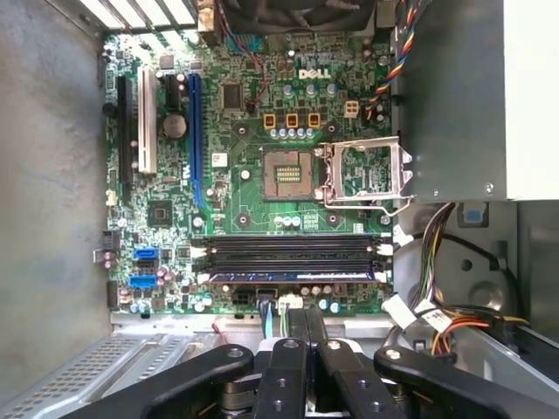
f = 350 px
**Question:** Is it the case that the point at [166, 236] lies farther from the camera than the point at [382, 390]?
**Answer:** yes

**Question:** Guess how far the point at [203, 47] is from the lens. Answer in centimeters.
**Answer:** 29.3cm

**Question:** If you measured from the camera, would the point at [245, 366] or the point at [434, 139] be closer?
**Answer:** the point at [245, 366]

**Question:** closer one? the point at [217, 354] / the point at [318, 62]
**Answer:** the point at [217, 354]

